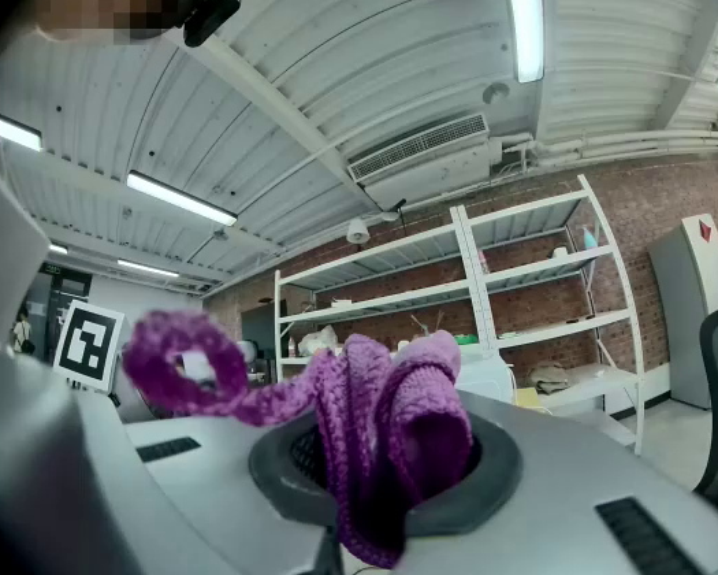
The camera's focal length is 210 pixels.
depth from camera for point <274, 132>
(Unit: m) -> about 1.536 m
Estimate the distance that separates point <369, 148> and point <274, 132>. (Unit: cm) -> about 90.9 cm
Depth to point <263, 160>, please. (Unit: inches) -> about 71.9 in
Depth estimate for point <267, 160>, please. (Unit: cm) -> about 183.0 cm
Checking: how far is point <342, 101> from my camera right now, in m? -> about 1.329 m
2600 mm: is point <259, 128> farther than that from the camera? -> no
